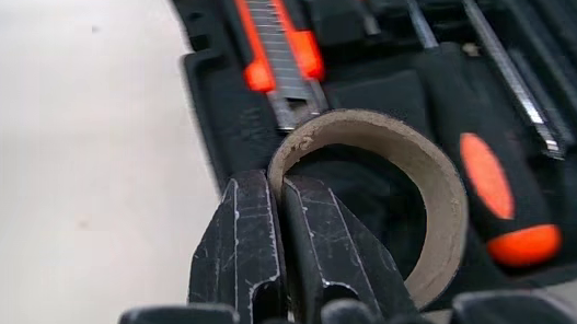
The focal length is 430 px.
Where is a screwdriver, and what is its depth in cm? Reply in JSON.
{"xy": [279, 53], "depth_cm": 17.2}
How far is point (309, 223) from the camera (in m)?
0.076
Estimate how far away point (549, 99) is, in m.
0.164
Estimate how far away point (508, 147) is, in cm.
15.1
